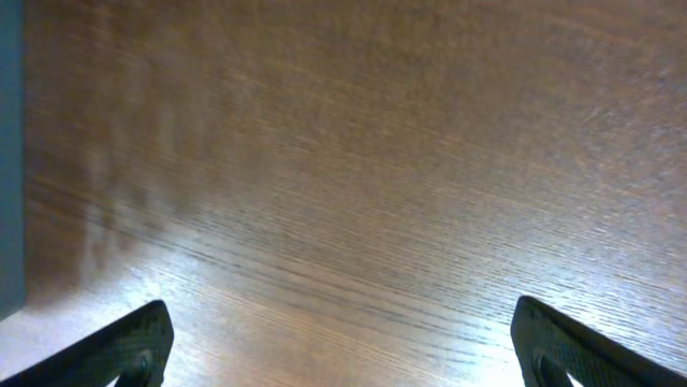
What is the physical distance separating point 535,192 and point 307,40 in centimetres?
12.1

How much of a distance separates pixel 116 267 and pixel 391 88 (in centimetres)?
19.9

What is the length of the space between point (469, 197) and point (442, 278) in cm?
4.5

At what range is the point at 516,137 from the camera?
0.149 metres

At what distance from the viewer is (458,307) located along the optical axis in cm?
18.0

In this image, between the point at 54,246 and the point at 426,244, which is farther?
the point at 54,246

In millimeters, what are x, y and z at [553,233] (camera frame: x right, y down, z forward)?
(96, 18, 159)

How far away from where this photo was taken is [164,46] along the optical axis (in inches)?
6.55

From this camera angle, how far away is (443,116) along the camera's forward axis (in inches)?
5.99

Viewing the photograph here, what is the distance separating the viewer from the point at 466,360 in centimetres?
19.0

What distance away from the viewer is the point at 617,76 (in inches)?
5.31

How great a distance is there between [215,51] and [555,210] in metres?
0.172

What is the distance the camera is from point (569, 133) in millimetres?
144

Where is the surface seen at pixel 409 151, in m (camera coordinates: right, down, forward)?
(0.030, -0.020, 0.160)

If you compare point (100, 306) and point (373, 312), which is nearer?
point (373, 312)

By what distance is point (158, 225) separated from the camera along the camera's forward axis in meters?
0.201
